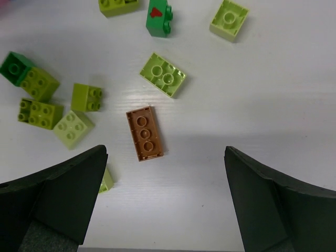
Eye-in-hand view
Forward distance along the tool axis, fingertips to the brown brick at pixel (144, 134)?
76 mm.

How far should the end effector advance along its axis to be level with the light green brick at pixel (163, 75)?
113 mm.

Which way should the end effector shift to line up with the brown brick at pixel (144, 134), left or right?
Left.

